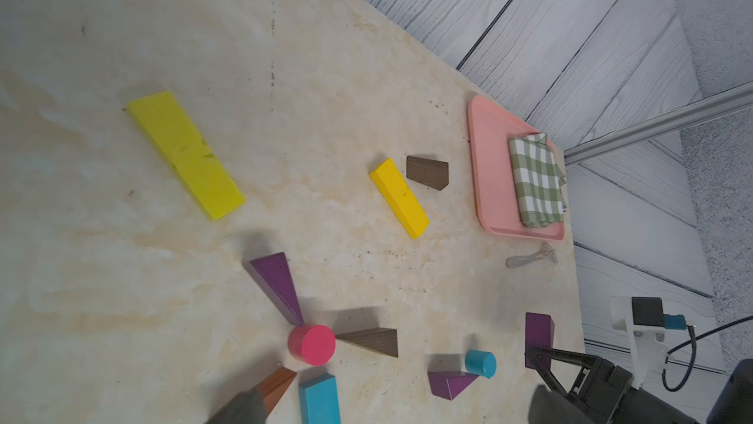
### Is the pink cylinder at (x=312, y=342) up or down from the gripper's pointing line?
down

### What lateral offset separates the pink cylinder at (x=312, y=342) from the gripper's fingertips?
left 62 millimeters

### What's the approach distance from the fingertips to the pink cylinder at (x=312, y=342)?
roughly 113 millimeters

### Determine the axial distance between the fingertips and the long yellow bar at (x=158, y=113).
roughly 160 millimeters

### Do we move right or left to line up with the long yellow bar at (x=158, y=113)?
left

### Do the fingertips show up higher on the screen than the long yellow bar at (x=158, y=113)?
no

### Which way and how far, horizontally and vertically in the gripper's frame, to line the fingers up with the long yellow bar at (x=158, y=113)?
left 163 millimeters, up 63 millimeters

